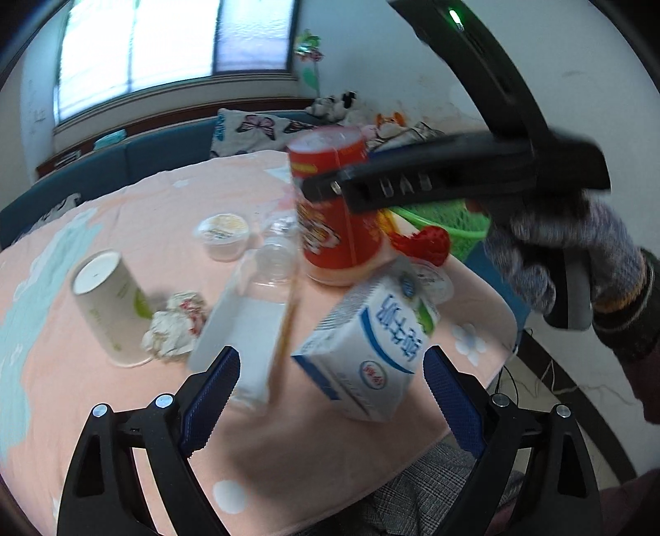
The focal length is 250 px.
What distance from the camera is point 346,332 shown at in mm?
137

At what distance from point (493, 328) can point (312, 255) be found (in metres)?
0.21

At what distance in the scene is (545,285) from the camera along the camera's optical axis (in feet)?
0.35

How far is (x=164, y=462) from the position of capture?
0.04 metres

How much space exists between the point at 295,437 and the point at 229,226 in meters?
0.23

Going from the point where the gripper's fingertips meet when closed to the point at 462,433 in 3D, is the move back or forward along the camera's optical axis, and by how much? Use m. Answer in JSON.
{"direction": "back", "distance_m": 0.065}

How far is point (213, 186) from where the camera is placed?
0.42m

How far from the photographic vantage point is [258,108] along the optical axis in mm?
1330

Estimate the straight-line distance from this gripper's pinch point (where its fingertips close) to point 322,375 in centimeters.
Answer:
1.8

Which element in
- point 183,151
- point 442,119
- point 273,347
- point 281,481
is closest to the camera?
point 281,481

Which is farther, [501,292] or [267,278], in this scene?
[501,292]

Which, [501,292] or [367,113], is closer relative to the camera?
[501,292]

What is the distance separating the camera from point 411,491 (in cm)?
19.4

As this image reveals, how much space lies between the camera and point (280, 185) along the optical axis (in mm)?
440

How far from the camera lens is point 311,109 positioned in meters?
1.28

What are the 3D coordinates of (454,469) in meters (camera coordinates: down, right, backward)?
(0.217, 0.145, -0.204)

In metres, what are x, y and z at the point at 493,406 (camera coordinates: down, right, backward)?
(0.040, 0.053, -0.061)

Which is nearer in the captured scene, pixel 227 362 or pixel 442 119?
pixel 227 362

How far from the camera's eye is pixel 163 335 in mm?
140

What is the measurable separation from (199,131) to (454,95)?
1.24 meters

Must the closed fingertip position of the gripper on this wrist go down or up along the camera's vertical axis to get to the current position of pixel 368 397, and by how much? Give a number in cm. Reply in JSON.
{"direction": "down", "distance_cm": 3.0}

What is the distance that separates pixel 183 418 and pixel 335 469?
0.376 ft

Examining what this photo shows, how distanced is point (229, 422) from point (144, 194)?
480mm

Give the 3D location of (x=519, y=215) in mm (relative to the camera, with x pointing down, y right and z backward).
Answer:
(-30, 88, -90)

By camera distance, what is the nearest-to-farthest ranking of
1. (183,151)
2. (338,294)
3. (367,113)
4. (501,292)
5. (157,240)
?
(338,294) → (157,240) → (501,292) → (183,151) → (367,113)

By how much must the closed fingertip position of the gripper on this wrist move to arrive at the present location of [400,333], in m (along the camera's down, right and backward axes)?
(-0.001, 0.047, -0.026)

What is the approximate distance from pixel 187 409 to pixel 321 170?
14.3 cm
